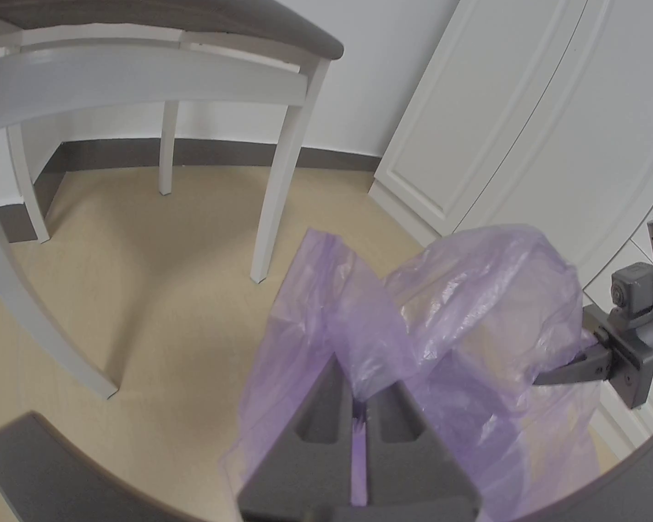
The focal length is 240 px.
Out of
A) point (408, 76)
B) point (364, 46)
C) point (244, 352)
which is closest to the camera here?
point (244, 352)

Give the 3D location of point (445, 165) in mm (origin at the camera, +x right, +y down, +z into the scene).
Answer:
(375, -298, 658)

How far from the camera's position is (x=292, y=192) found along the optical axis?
0.78 metres

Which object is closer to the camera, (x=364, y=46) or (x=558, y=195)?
(x=558, y=195)

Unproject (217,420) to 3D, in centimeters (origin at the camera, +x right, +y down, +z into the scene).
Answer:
(-15.8, 22.9, 29.9)

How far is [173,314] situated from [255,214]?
34.6cm

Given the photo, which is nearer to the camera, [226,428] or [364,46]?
[226,428]

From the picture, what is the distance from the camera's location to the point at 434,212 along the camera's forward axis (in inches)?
28.70

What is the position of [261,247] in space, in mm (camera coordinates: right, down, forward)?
(-119, -24, 432)

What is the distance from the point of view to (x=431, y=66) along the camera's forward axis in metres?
0.59

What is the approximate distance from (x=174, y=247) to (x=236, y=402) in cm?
33.3

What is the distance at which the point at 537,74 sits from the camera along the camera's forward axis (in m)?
0.35

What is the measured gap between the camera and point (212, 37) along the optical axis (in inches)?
10.88

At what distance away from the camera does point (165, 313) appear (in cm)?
37.6

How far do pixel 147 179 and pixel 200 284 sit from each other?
400mm

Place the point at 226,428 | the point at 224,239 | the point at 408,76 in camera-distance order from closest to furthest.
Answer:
the point at 226,428 → the point at 224,239 → the point at 408,76

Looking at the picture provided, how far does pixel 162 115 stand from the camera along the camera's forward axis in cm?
52.9

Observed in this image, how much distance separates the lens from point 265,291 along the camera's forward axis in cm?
48.3

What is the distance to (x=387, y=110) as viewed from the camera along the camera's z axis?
926mm

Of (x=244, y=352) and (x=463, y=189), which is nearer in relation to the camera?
(x=244, y=352)

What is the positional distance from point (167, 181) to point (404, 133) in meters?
0.77

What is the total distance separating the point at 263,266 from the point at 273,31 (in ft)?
1.28

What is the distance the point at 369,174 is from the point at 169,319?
107.7 cm
